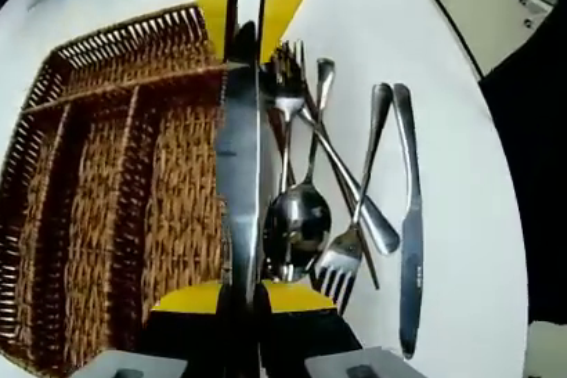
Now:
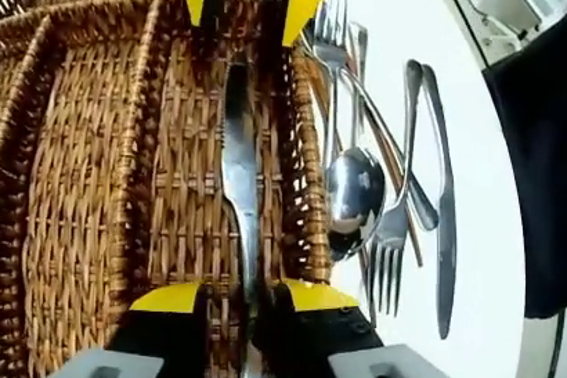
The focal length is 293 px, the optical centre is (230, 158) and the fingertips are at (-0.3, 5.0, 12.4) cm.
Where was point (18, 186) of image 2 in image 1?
[60, 226]
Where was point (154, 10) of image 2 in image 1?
[135, 96]
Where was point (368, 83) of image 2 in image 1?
[328, 117]
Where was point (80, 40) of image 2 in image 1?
[98, 116]
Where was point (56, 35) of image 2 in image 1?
[78, 115]
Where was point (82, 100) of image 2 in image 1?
[101, 163]
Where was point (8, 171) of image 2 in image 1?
[52, 216]
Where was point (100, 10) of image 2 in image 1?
[104, 96]
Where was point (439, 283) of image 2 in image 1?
[402, 305]
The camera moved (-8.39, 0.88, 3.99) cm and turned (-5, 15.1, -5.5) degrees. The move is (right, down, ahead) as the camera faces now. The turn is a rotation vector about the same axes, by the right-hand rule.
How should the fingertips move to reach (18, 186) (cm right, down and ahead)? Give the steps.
Same point in image 1: (60, 226)
Lens distortion: large, but it mostly cancels out here
Corrected for the turn = (60, 226) rotated by (5, -15.1, 5.5) degrees = (-67, 188)
Disparity in x = -67 - 18 = -85 px
Pixels from centre = -67 - 230 = -297 px
Depth = (focal length * move right - pixels from centre * move ahead) / disparity = (293 * (-8.39) - (-297) * 3.99) / (-85) = (-2458.27 - (-1185.03)) / (-85) = -1273.24 / (-85) = 15.0 cm
Right of the camera ~ -13.6 cm
Down from the camera ~ 1.7 cm
From the fingertips = (right, down, depth) - fingertips = (-13.6, 1.7, 15.0) - (-0.3, 5.0, 12.4) = (-13.3, -3.3, 2.6) cm
If I closed now, would that point be between the fingertips? no
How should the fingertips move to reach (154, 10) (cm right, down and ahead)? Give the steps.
Same point in image 1: (135, 96)
Lens distortion: large, but it mostly cancels out here
Corrected for the turn = (135, 96) rotated by (5, -15.1, 5.5) degrees = (45, 44)
Disparity in x = 45 - 154 = -109 px
Pixels from centre = 45 - 230 = -185 px
Depth = (focal length * move right - pixels from centre * move ahead) / disparity = (293 * (-8.39) - (-185) * 3.99) / (-109) = (-2458.27 - (-738.15)) / (-109) = -1720.12 / (-109) = 15.8 cm
Right of the camera ~ -4.7 cm
Down from the camera ~ -9.1 cm
From the fingertips = (right, down, depth) - fingertips = (-4.7, -9.1, 15.8) - (-0.3, 5.0, 12.4) = (-4.4, -14.1, 3.4) cm
If I closed now, would that point be between the fingertips? no
